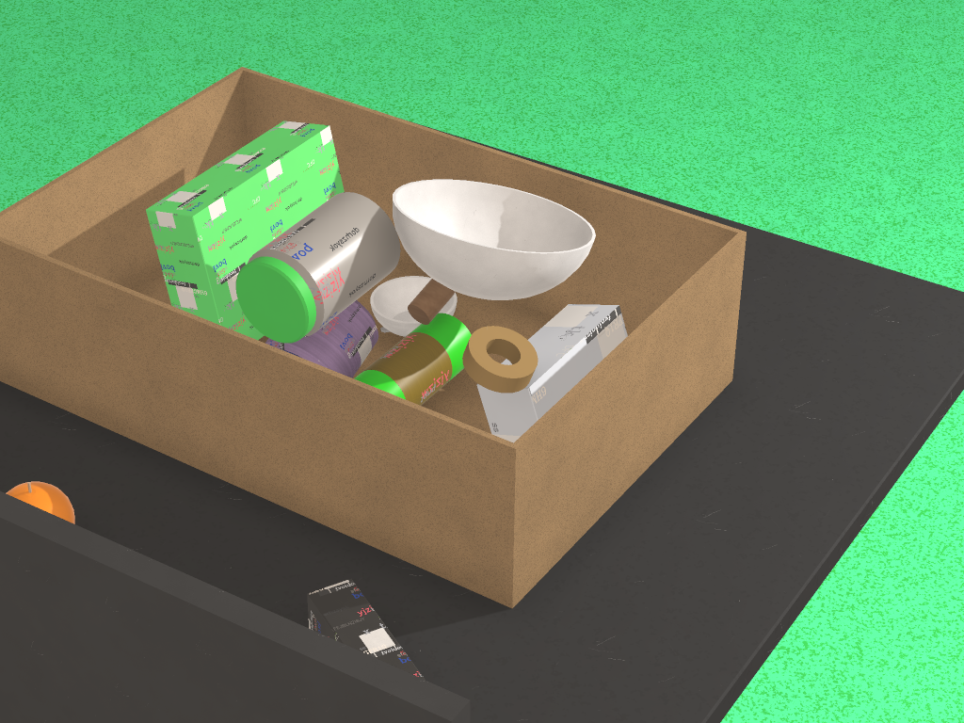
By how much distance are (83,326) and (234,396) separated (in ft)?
0.581

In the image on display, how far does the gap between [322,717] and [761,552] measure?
67.1 centimetres

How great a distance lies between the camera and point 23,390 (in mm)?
1990

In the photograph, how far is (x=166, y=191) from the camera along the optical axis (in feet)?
6.999

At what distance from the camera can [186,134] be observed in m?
2.131

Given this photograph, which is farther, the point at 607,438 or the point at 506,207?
the point at 506,207

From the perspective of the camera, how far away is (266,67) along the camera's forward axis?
4.044 meters

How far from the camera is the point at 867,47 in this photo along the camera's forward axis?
413.5 cm

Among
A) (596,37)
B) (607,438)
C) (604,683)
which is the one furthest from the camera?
(596,37)

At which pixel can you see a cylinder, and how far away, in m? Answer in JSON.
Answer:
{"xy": [429, 301], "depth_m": 1.968}

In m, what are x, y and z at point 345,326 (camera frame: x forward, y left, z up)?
(1.925, 0.128, 0.033)

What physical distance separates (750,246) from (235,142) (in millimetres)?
565

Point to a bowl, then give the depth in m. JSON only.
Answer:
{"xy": [490, 227], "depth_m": 2.005}

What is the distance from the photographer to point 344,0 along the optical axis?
4296 millimetres

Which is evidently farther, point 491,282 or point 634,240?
point 634,240

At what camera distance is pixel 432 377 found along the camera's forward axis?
1.942 metres

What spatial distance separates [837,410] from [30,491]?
0.761 metres

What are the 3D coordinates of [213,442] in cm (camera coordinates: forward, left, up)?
(186.1, 24.3, -7.4)

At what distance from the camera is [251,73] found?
7.129 ft
